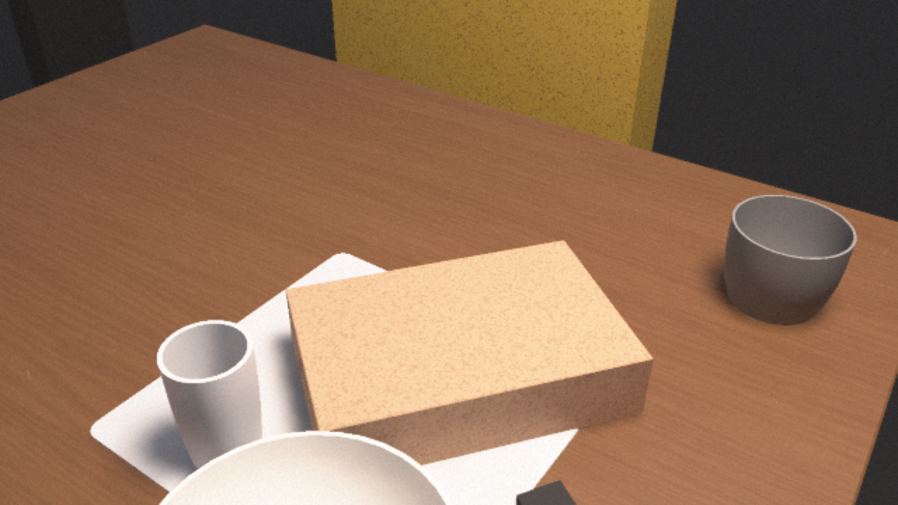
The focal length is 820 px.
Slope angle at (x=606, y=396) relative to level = 90°
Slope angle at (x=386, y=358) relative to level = 0°
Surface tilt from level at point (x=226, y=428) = 87°
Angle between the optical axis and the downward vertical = 55°
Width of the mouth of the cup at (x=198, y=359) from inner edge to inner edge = 0.053 metres
